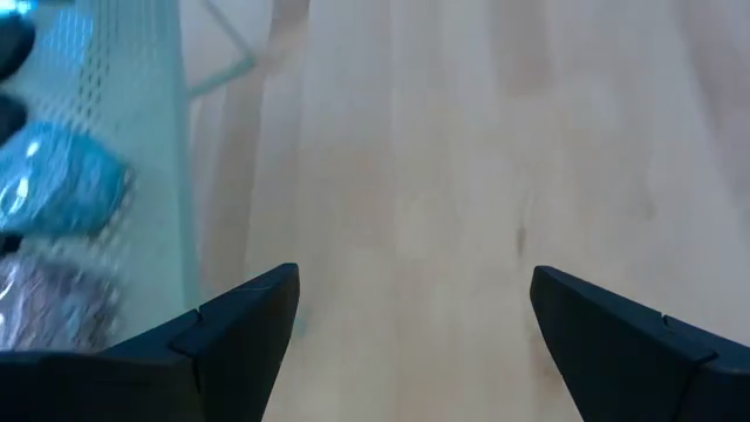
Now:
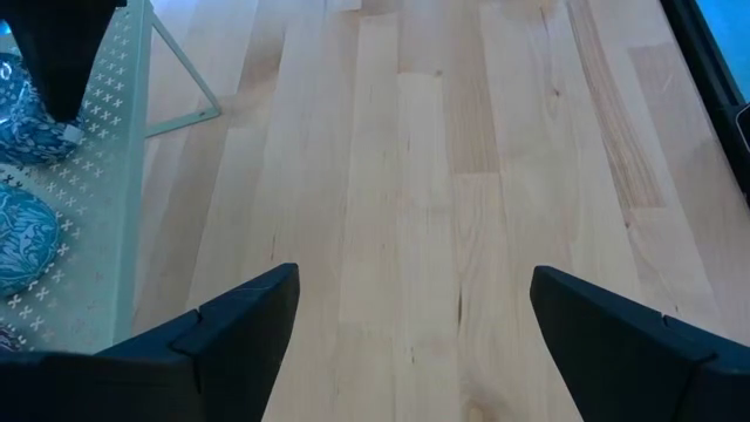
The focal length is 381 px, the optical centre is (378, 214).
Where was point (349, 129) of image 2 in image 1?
[389, 64]
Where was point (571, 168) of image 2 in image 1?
[642, 78]
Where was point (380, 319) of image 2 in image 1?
[436, 255]
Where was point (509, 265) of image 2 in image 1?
[572, 191]
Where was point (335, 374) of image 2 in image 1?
[395, 311]
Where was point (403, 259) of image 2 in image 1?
[457, 194]
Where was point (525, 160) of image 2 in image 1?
[587, 75]
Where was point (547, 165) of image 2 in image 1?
[613, 79]
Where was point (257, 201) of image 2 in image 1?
[301, 148]
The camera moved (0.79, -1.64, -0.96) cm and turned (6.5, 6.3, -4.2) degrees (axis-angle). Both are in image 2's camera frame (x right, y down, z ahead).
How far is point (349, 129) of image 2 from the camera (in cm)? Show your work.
In image 1: (389, 64)
Lens distortion: small
Without the rotation = (389, 64) rotated by (-6.5, -6.3, 4.2) degrees = (356, 111)
Parallax in y = 111 − 129 = -18 px
Pixels from centre = 111 − 214 = -103 px
Depth = (focal length × move down − pixels from centre × move ahead) / parallax = (381 × (-1.64) − (-103) × (-0.96)) / (-18) = (-624.84 − 98.88) / (-18) = -723.72 / (-18) = 40.2 cm
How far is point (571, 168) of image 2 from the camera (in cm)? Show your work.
In image 1: (642, 78)
Lens distortion: small
Without the rotation = (642, 78) rotated by (-6.5, -6.3, 4.2) degrees = (584, 148)
Parallax in y = 148 − 168 = -20 px
Pixels from centre = 148 − 214 = -66 px
Depth = (focal length × move down − pixels from centre × move ahead) / parallax = (381 × (-1.64) − (-66) × (-0.96)) / (-20) = (-624.84 − 63.36) / (-20) = -688.2 / (-20) = 34.4 cm
